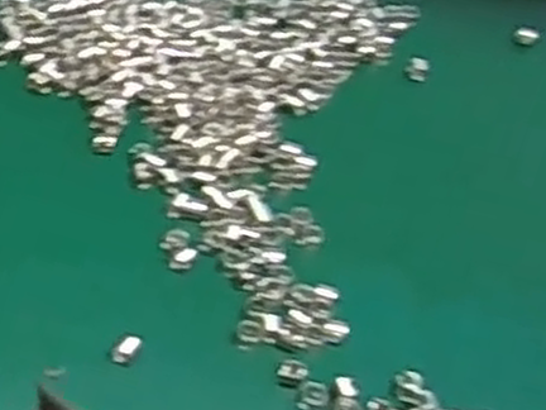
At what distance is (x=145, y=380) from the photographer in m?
0.43

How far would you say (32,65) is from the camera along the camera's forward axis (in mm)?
541

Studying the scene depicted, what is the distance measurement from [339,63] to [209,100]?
97mm

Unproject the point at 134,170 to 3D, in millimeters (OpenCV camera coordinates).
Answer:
(-70, -18, 505)

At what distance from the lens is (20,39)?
1.809 feet

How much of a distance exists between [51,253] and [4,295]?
0.105 feet

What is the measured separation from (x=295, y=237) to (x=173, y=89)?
10.8cm

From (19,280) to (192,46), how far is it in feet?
0.61

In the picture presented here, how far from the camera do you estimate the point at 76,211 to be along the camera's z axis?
0.49 meters

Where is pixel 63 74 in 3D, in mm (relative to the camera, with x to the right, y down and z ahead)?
(-115, -72, 540)

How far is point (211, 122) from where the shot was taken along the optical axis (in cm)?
52.5

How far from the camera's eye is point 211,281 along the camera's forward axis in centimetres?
47.3

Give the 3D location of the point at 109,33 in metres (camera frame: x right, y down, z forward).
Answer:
(-0.095, -0.099, 0.569)

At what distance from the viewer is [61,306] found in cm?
45.1

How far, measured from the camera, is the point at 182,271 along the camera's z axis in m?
0.47

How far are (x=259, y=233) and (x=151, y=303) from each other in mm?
66

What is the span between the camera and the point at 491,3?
2.191 ft

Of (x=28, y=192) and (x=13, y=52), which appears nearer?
(x=28, y=192)

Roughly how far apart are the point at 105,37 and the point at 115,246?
0.15 m
